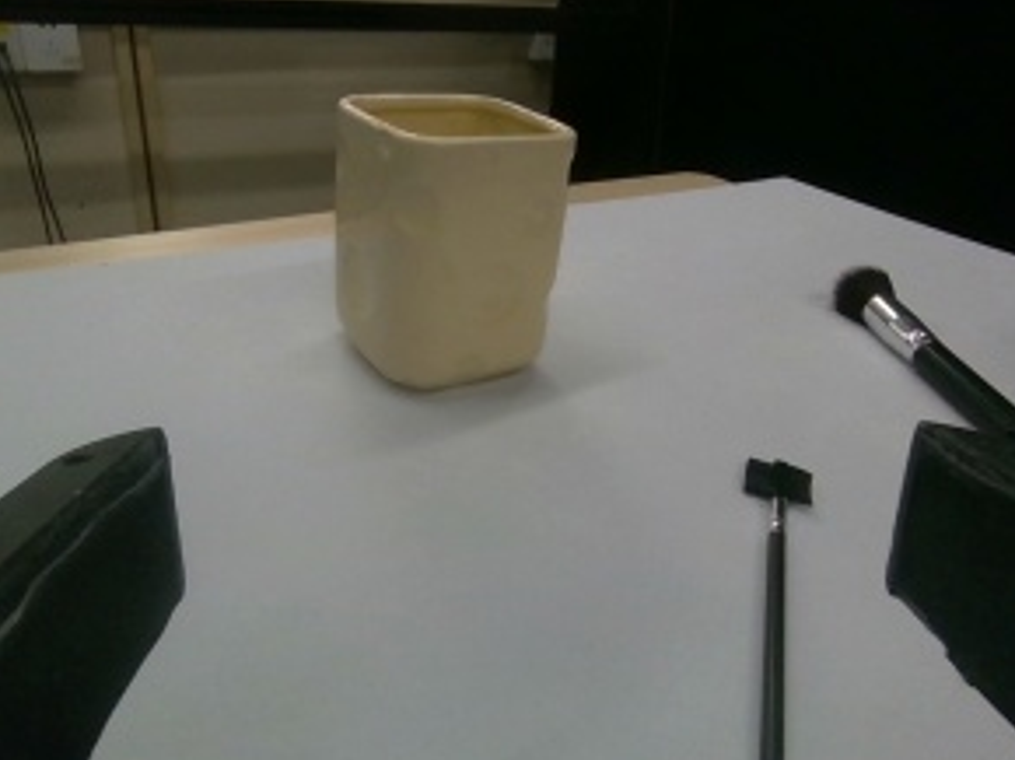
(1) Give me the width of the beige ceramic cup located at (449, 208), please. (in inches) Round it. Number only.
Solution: 4
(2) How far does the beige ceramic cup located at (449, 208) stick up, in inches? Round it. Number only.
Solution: 4
